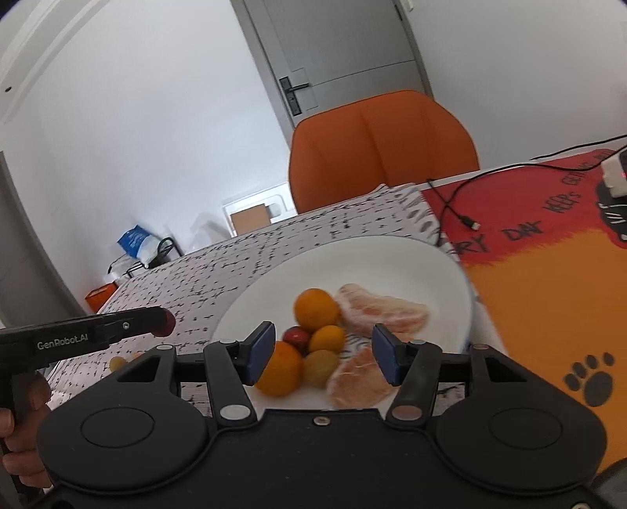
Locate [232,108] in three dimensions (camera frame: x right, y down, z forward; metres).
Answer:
(-0.488, -0.833, 1.396)

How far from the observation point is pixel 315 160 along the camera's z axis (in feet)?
2.082

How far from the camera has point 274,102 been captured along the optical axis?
1.371 meters

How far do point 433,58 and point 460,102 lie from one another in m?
0.281

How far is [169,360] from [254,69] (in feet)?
5.327

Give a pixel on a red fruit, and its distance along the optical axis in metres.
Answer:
(294, 335), 0.204 metres

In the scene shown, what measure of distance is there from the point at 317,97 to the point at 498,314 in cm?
147.3

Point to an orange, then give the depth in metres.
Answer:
(279, 369), 0.178 metres

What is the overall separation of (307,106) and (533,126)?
1.111 m

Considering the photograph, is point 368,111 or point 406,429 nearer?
point 406,429

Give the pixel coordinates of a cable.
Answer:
(468, 222)

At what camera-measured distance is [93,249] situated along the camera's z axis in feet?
6.181

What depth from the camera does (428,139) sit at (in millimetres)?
627

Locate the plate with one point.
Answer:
(443, 274)

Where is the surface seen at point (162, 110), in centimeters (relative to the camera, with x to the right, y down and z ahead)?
(-94.8, -89.6, 138.9)

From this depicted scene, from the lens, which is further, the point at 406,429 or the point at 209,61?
the point at 209,61

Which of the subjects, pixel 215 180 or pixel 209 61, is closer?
pixel 209 61

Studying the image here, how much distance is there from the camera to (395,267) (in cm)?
24.4

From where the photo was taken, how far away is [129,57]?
118.8cm

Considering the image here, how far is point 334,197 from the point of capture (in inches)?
25.51

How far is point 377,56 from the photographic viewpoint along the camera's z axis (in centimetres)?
121.7
